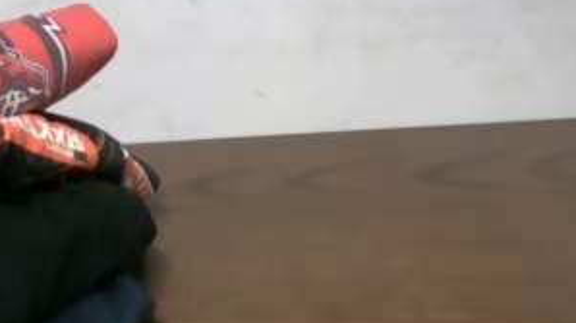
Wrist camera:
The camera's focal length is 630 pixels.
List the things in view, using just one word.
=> Fabrics
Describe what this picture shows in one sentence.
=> A pile of folded fabric items, red, black and dark blue, sits at the left on a brown wood-grain surface in front of a pale wall.
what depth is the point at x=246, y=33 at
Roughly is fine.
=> The camera sees the point at x=246, y=33 at a depth of 0.58 m.
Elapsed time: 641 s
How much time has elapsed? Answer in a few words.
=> 641 seconds
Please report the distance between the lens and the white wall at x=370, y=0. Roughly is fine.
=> The distance from the camera to the white wall at x=370, y=0 is 0.58 m.
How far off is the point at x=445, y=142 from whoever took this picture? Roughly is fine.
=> From the lens, the point at x=445, y=142 is about 0.60 m away.
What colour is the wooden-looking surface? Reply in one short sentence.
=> The wooden-looking surface is brown.
